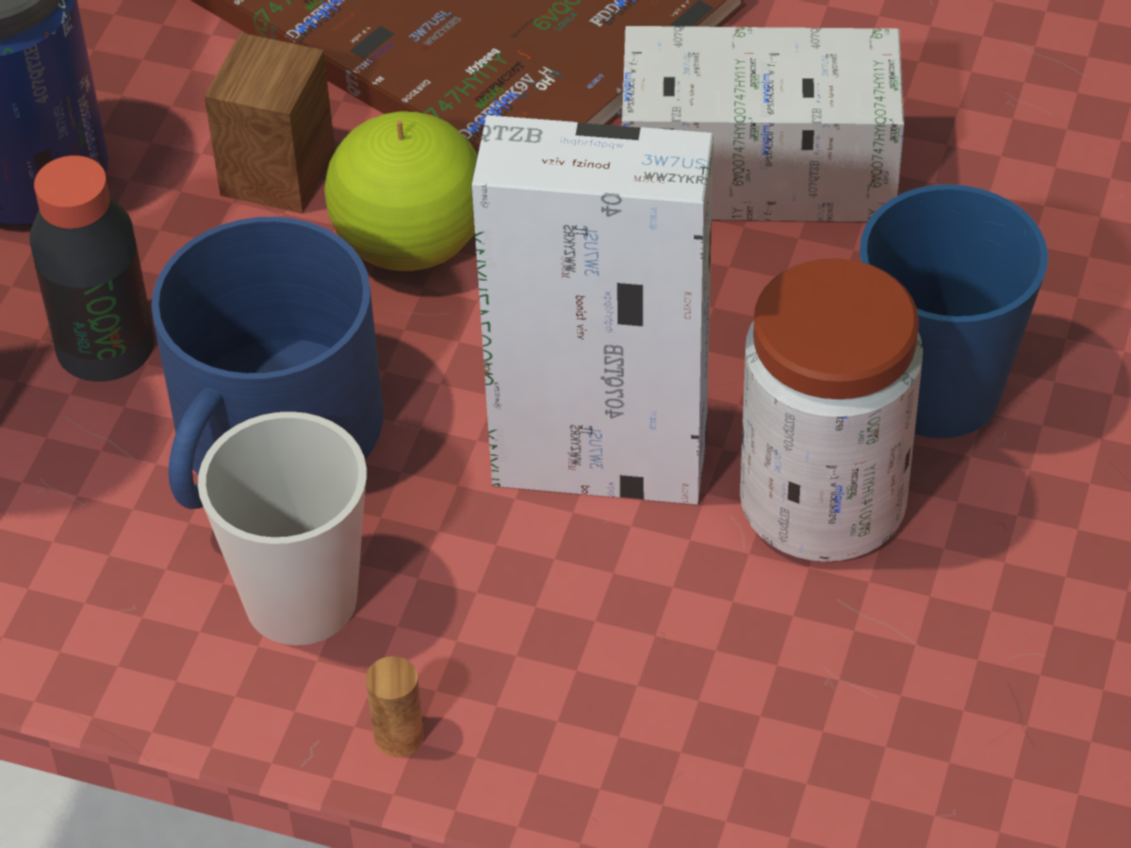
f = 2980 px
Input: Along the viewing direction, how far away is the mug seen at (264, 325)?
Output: The depth at the mug seen at (264, 325) is 1.32 metres.
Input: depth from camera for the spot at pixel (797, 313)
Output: The range from the camera to the spot at pixel (797, 313) is 1.18 metres.
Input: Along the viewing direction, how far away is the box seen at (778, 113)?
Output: The depth at the box seen at (778, 113) is 1.33 metres.
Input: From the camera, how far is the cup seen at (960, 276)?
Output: Along the camera's viewing axis, the cup seen at (960, 276) is 1.29 metres out.
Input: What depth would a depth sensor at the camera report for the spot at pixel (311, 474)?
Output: In this image, the depth of the spot at pixel (311, 474) is roughly 1.22 metres.
